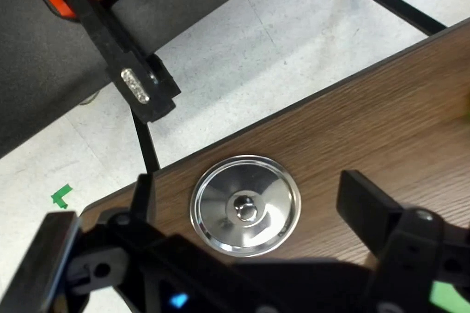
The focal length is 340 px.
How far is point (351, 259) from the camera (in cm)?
31.0
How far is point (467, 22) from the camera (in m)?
0.265
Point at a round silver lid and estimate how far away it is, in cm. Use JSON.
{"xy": [245, 200], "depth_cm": 29.3}
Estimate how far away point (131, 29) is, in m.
0.225
